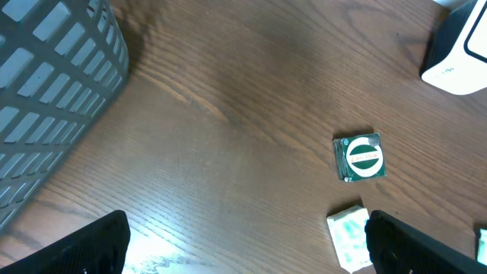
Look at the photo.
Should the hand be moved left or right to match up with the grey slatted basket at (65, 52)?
left
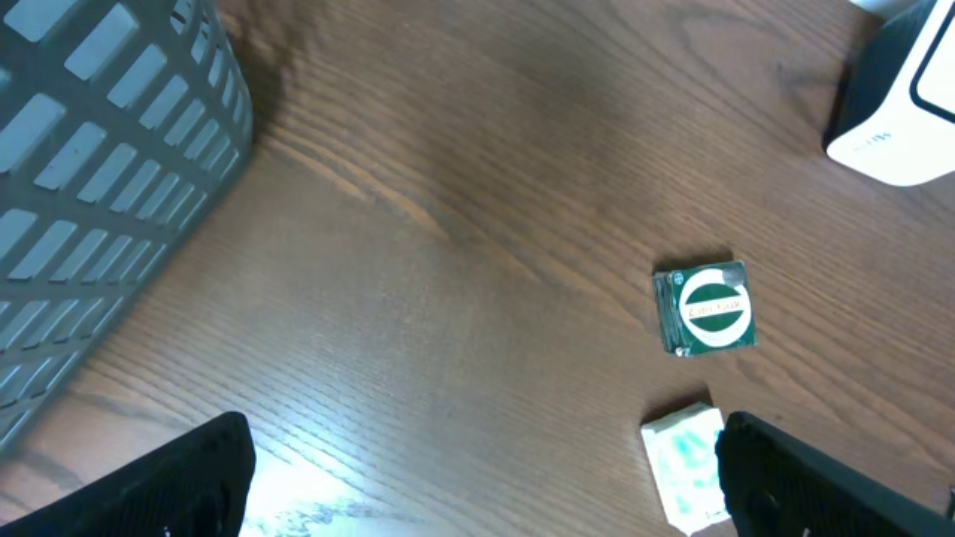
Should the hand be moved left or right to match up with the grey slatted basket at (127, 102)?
left
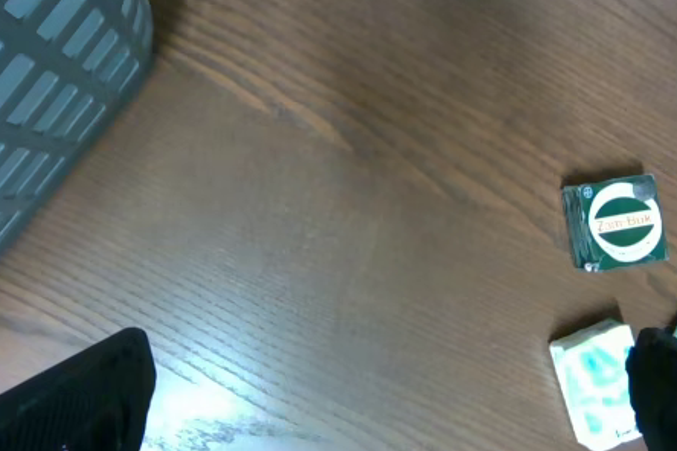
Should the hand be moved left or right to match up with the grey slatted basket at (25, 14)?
left
